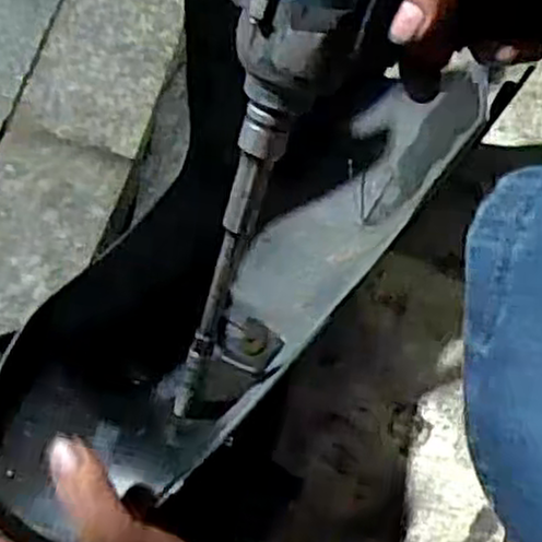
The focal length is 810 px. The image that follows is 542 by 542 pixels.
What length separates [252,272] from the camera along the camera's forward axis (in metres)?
0.576

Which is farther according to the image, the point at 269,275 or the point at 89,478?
the point at 269,275

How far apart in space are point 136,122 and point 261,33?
1.005 ft

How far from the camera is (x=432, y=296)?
573 millimetres

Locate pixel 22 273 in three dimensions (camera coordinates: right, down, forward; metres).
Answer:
(-0.181, 0.002, 0.589)

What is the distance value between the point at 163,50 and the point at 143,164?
103 millimetres

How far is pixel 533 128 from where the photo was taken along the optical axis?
23.91 inches

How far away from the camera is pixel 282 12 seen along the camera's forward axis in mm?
341

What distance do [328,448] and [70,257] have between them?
0.229m

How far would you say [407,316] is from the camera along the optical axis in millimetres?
570

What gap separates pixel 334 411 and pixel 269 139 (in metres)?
0.226

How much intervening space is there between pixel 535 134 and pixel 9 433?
42.5cm

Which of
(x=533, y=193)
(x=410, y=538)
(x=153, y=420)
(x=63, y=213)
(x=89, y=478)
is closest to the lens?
(x=533, y=193)

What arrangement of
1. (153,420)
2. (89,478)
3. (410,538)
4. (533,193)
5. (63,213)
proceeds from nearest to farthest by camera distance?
1. (533,193)
2. (89,478)
3. (153,420)
4. (410,538)
5. (63,213)

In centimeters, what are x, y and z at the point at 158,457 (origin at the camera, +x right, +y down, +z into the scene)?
(-5.9, 9.7, 43.3)

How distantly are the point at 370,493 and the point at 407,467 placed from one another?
0.030m

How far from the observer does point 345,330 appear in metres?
0.565

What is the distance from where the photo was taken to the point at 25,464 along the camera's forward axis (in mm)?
423

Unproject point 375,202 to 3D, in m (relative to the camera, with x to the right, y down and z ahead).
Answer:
(0.075, -0.049, 0.578)

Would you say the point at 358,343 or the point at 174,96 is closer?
the point at 358,343

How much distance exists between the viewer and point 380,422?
0.548 meters

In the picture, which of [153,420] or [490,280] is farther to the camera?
[153,420]

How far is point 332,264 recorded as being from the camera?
56.2cm
